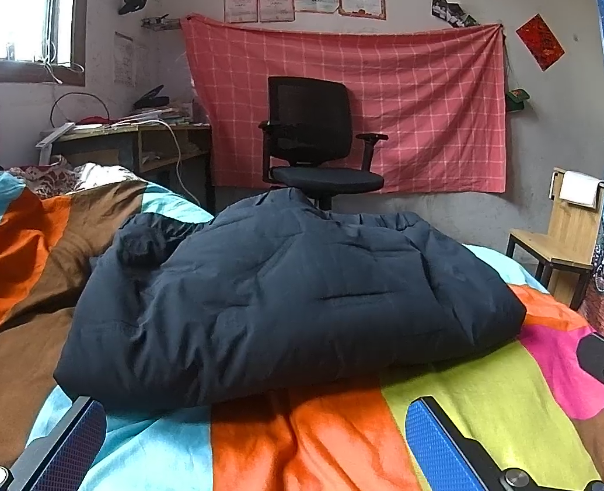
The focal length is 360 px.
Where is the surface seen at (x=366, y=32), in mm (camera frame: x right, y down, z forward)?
(420, -1281, 1850)

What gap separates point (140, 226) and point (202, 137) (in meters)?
1.473

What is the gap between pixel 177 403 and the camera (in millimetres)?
276

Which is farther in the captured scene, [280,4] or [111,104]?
[280,4]

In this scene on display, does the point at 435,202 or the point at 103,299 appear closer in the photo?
the point at 103,299

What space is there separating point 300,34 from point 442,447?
2.137 metres

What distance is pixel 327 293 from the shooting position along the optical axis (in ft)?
1.066

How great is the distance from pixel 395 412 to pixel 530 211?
95.22 inches

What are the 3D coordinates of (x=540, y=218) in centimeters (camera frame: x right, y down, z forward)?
(171.6, -25.8, 214.6)

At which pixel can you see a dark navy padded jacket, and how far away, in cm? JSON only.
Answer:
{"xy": [280, 295], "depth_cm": 31.8}

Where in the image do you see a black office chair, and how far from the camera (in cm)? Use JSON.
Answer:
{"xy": [321, 138], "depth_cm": 184.4}

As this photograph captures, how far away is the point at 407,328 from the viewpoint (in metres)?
0.325

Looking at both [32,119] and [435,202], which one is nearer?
[32,119]

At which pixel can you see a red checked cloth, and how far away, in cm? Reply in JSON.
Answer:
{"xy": [426, 97], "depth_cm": 192.8}

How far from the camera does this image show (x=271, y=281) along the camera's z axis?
0.331 metres

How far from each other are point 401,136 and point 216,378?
199.6 centimetres

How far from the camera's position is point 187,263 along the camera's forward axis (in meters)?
0.358

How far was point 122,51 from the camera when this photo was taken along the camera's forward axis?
1439 millimetres

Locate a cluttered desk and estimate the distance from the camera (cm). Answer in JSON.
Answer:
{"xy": [134, 138], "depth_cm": 95.2}

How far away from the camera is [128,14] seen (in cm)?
143.0

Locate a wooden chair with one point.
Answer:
[560, 243]

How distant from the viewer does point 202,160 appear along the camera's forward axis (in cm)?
202.0

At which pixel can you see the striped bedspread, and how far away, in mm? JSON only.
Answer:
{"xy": [297, 465], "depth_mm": 269}
